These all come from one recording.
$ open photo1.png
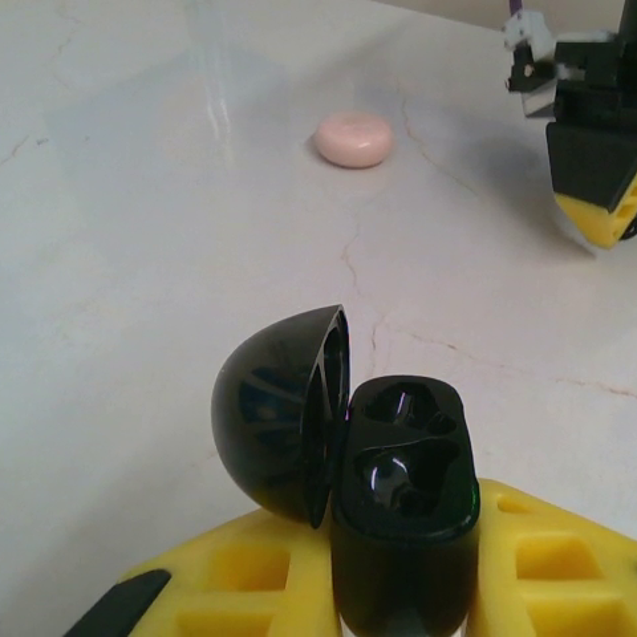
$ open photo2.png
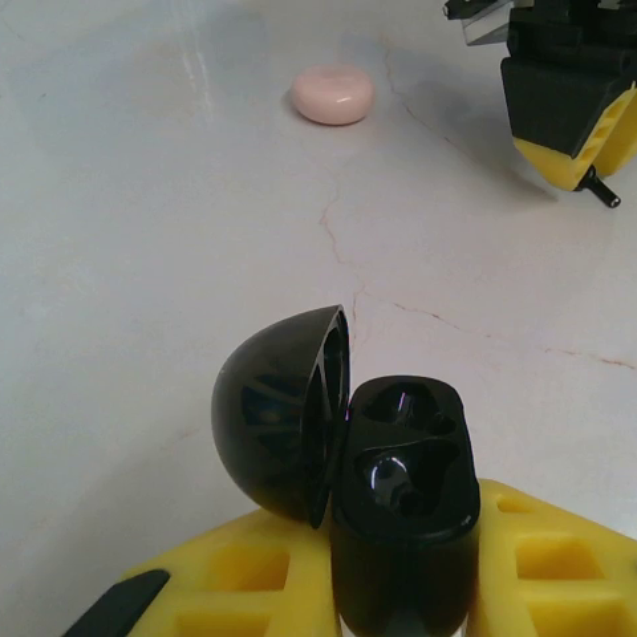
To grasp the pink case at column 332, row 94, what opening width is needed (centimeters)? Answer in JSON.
{"result_cm": 5.0}
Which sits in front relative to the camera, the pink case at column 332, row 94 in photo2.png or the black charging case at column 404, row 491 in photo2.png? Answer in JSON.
{"result": "black charging case"}
